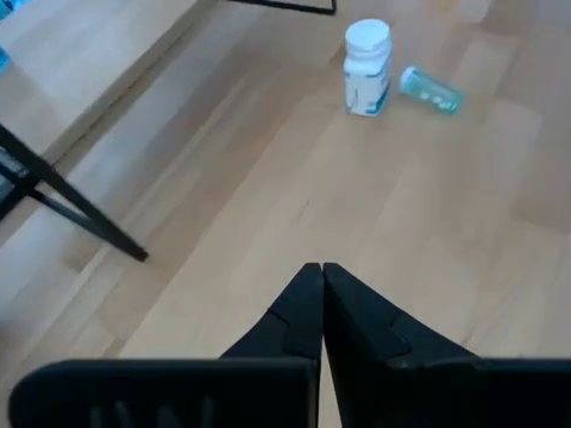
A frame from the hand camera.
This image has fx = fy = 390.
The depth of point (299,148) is 40.8 cm.
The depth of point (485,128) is 37.2 cm.
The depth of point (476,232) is 32.1 cm.
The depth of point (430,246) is 32.2 cm.
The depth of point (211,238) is 37.1 cm.
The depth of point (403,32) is 47.0 cm.
